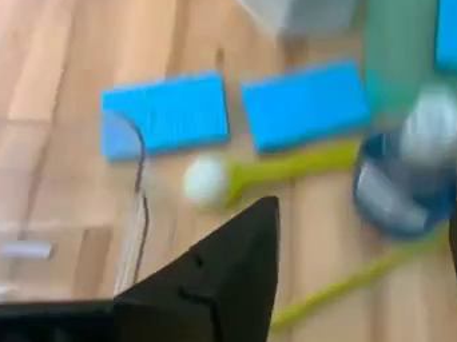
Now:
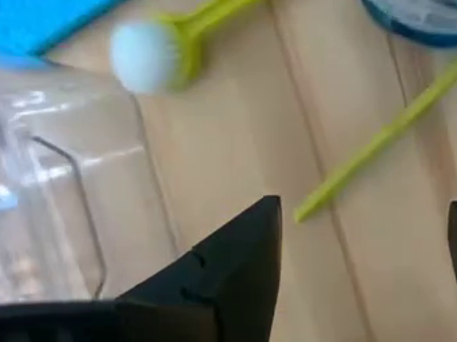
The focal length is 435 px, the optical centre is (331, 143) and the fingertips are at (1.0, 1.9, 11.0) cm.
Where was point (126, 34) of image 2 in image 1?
[199, 165]
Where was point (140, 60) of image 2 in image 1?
[203, 183]
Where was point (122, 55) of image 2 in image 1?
[191, 176]
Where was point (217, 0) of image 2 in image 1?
[263, 165]
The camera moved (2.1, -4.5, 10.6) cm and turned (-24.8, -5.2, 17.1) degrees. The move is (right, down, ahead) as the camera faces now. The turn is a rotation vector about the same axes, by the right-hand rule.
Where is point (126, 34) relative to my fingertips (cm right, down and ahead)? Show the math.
Same point in image 1: (199, 165)
Lens distortion: small
Corrected for the turn = (199, 165) rotated by (24.8, 5.2, -17.1) degrees = (219, 8)
Shift in x = 219 − 126 = 93 px
Pixels from centre = 219 − 331 = -112 px
Depth = (focal length × move right − pixels from centre × move ahead) / shift = (435 × 2.1 − (-112) × 10.6) / 93 = (913.5 − (-1187.2)) / 93 = 2100.7 / 93 = 22.6 cm
Right of the camera ≈ -10.8 cm
Down from the camera ≈ -5.7 cm
From the fingertips = (right, down, depth) − fingertips = (-10.8, -5.7, 22.6) − (1.0, 1.9, 11.0) = (-11.8, -7.6, 11.6) cm
Would the fingertips close on that exact spot? no
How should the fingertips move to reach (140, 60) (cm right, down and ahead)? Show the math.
Same point in image 1: (203, 183)
Lens distortion: small
Corrected for the turn = (203, 183) rotated by (24.8, 5.2, -17.1) degrees = (230, 25)
Shift in x = 230 − 140 = 90 px
Pixels from centre = 230 − 331 = -101 px
Depth = (focal length × move right − pixels from centre × move ahead) / shift = (435 × 2.1 − (-101) × 10.6) / 90 = (913.5 − (-1070.6)) / 90 = 1984.1 / 90 = 22.0 cm
Right of the camera = (x − centre x) × depth / focal length = (140 − 331) × 22.0 / 435 = -9.7 cm
Down from the camera = (y − centre y) × depth / focal length = (60 − 143) × 22.0 / 435 = -4.2 cm
From the fingertips = (right, down, depth) − fingertips = (-9.7, -4.2, 22.0) − (1.0, 1.9, 11.0) = (-10.7, -6.1, 11.0) cm
Would the fingertips close on that exact spot? no
